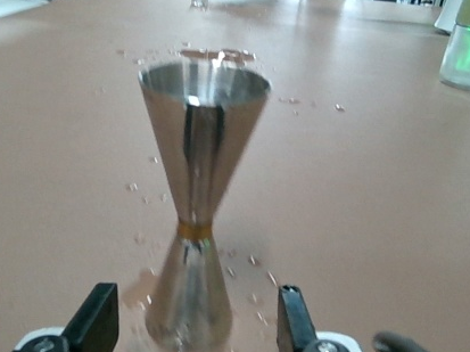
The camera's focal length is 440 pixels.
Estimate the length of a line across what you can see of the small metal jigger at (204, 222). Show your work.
Real size ≈ 12.5 cm
Edge pixels: (204, 62), (204, 346)
Apparent size = 346 - 62 = 284 px
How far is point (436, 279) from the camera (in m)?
0.248
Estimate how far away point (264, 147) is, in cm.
39.3
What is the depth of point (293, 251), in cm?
26.1
